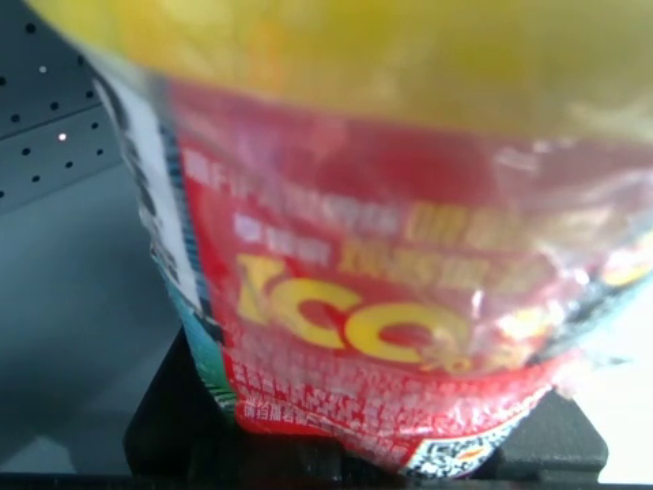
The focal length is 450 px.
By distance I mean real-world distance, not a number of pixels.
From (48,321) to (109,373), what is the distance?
0.05m

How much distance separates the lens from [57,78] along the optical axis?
27.5 cm

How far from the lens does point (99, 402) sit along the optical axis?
0.773ft

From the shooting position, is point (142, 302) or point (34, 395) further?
point (142, 302)

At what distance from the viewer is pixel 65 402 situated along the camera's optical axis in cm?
23.1

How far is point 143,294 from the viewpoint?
0.29 meters

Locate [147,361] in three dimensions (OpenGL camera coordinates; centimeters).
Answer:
(-10.6, -6.8, -25.8)

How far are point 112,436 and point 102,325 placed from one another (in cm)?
6.8

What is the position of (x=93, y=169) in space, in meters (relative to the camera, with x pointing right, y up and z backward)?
(-0.181, 0.059, -0.338)

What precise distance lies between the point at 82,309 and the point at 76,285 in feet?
0.07

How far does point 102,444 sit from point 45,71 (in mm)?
223

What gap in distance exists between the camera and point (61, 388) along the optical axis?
23.5 cm

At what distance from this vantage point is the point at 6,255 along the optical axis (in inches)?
10.98

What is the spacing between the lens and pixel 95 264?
292mm

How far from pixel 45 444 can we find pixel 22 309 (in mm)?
85

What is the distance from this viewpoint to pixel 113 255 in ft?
0.98

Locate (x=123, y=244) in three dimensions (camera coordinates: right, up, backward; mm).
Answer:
(-144, 1, -308)

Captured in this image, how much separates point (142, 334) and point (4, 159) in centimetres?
14.5

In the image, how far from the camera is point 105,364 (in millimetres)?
250
